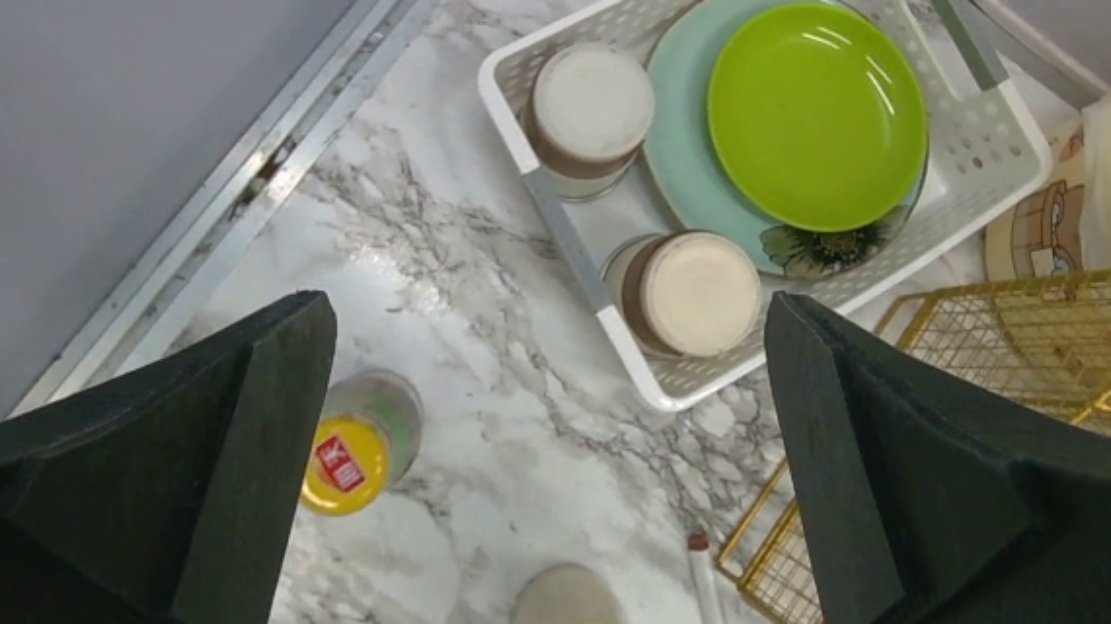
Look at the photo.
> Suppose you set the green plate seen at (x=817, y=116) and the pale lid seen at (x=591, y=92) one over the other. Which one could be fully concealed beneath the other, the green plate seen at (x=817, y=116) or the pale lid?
The pale lid
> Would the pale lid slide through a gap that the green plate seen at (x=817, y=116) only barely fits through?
Yes
